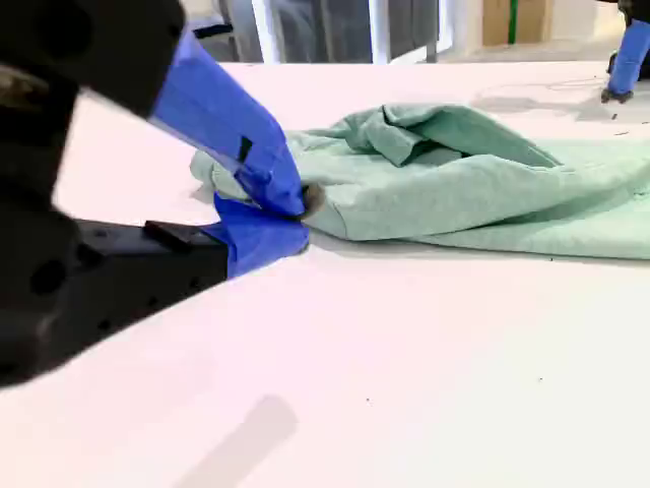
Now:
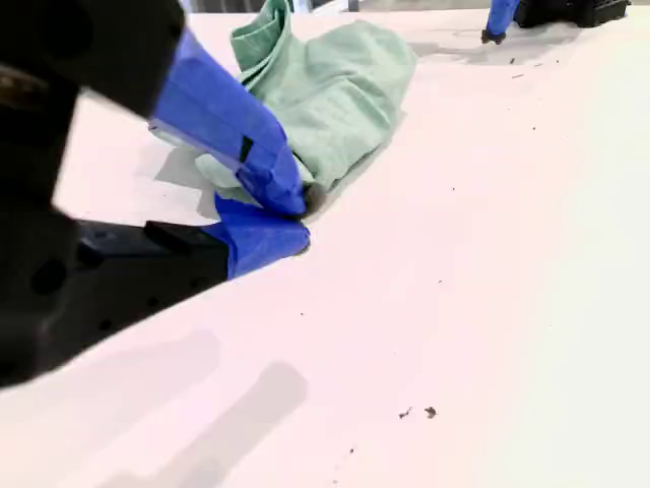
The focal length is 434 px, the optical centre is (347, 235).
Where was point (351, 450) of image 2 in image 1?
out of view
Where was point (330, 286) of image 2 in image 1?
[406, 365]
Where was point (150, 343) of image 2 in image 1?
[208, 409]
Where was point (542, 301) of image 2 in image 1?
out of view
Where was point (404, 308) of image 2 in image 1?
[496, 407]
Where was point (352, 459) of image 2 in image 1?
out of view
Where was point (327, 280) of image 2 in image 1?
[403, 357]
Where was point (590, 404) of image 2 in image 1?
out of view
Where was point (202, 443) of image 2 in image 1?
out of view
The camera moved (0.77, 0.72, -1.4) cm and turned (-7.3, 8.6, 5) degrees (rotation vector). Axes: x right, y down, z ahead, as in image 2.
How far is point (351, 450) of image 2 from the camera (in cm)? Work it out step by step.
Same point in image 1: out of view, so can't triangulate
Depth ≈ 12.7 cm
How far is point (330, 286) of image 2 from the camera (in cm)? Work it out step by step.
Same point in image 1: (406, 365)
Lens distortion: too large to triangulate
Depth ≈ 18.6 cm
